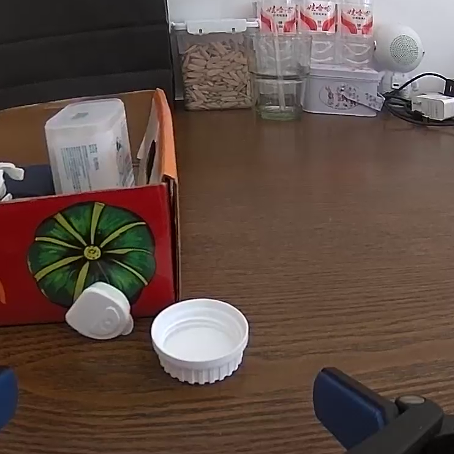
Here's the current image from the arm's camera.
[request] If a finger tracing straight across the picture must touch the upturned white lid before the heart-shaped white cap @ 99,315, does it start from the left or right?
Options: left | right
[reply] right
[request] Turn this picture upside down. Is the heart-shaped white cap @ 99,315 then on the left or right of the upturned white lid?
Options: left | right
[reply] right
